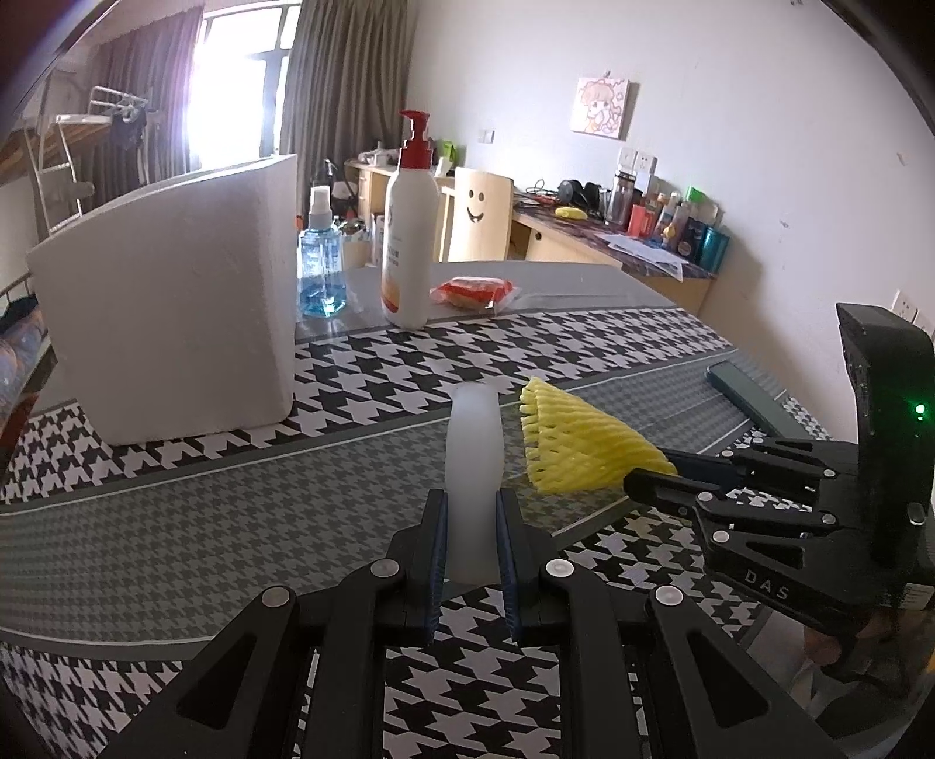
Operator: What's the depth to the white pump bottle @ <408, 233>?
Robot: 26.6 cm.
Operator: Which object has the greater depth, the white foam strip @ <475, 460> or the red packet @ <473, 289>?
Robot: The red packet.
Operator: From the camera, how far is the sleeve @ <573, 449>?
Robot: 16.8 cm.
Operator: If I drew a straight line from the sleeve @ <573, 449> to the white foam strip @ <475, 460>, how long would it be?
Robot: 6.6 cm.
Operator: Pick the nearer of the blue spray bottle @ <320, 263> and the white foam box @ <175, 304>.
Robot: The white foam box.
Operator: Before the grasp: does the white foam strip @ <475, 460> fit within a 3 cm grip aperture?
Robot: Yes.
